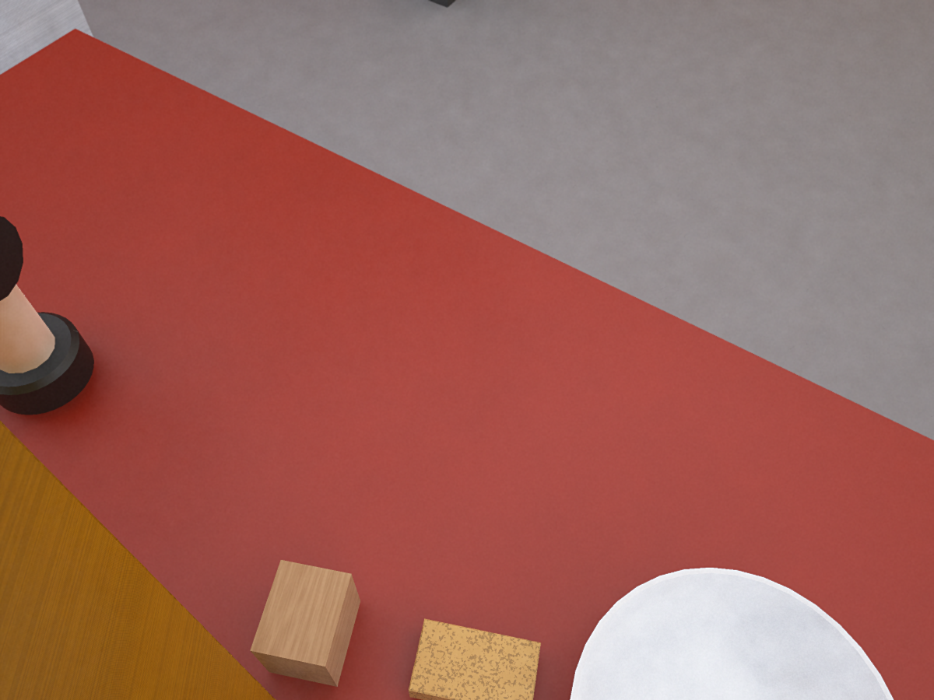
**Question:** Distance of the box at pixel column 472, row 665 from the lens (centimeters)? Leave out the unit.
**Answer:** 43.4

**Question:** Estimate the distance between the camera and the surface at column 79, row 361. In centimeters, please. Leave out the unit.
**Answer:** 54.1

**Question:** Where along the depth axis is the block at pixel column 307, row 623, counting from the camera (centimeters)? Leave out the unit.
**Answer:** 41.5

**Question:** distance from camera to the surface at column 633, row 632 (centimeters)? Leave out the unit.
**Answer:** 43.8

**Question:** Please estimate how far the surface at column 633, row 632 lies from the box at pixel column 472, row 665. In centimeters, please. Leave out the unit.
**Answer:** 9.3

**Question:** How distant is the surface at column 76, row 581 from the surface at column 806, row 107 (centimeters)? Leave out the unit.
**Answer:** 195.1

**Question:** Who is nearer to the camera, the surface at column 322, row 455 or the surface at column 507, row 639?
**Answer:** surface at column 507, row 639

**Question:** Is the gap between the camera and the surface at column 806, row 107 smaller than 100 centimeters? True or false?
**Answer:** False.

